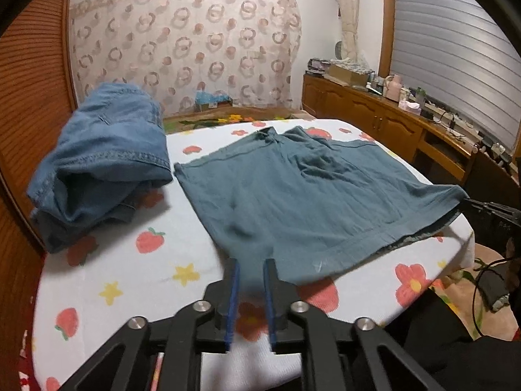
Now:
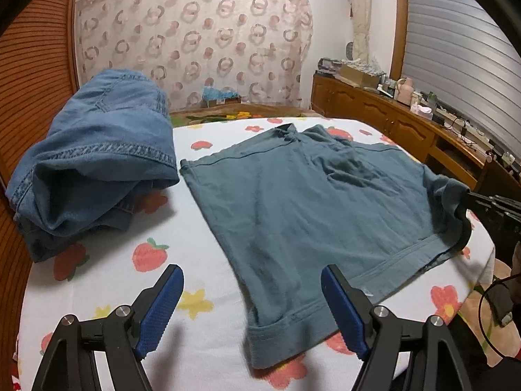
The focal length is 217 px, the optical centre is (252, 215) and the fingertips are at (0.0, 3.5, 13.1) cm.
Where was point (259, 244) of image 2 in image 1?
[239, 229]
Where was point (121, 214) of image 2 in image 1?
[126, 209]
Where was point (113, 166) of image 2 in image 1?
[119, 169]
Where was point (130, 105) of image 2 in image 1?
[129, 118]
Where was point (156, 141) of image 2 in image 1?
[153, 148]
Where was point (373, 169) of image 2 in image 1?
[345, 163]
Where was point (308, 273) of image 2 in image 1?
[278, 251]
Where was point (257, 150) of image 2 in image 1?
[241, 152]
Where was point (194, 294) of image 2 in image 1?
[186, 267]
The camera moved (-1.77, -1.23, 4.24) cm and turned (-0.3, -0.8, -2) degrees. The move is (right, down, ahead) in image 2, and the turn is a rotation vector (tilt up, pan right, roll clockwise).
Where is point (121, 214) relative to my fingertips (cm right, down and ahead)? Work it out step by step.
Same point in image 1: (126, 209)
Lens distortion: too large to triangulate
Estimated depth ≈ 17.9 cm
Right of the camera ≈ -12.4 cm
Down from the camera ≈ -0.1 cm
From the fingertips = (right, down, depth) - fingertips = (-12.4, -0.1, 17.9) - (0.0, 3.5, 13.1) = (-12.4, -3.6, 4.8) cm
Between the fingers? no
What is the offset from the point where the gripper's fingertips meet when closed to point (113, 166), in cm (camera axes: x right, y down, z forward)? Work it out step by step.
Same point in image 1: (119, 169)
Lens distortion: too large to triangulate
Estimated depth ≈ 14.0 cm
Right of the camera ≈ -10.8 cm
Down from the camera ≈ -3.8 cm
From the fingertips = (right, down, depth) - fingertips = (-10.8, -3.8, 14.0) - (0.0, 3.5, 13.1) = (-10.8, -7.3, 0.9) cm
Between the fingers? no
